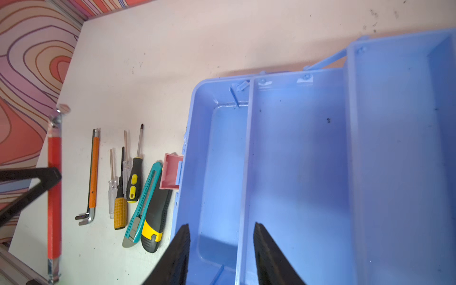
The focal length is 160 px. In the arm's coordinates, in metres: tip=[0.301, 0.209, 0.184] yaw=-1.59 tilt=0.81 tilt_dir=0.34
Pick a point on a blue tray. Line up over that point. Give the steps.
Blue tray: pixel (353, 205)
Where the gripper would land: (242, 215)
Error right in the image ≈ 0.085 m
Error up in the image ≈ 0.013 m
Image right, in the arm's axes = (cos(yaw), sin(yaw)) = (cos(-1.59), sin(-1.59)) = (-0.019, -1.000)
Image up, in the arm's axes = (-sin(yaw), cos(yaw)) = (1.000, -0.019)
Move = error right × image right + error up × image up = 0.085 × (-0.019, -1.000) + 0.013 × (1.000, -0.019) = (0.011, -0.085) m
New position = tip + move = (0.301, 0.209) + (0.011, -0.085) = (0.312, 0.124) m
Distance to move = √(0.011² + (-0.085)²) = 0.086 m
Lined up to begin with (within 0.02 m)? 0.086 ≥ 0.02, so no
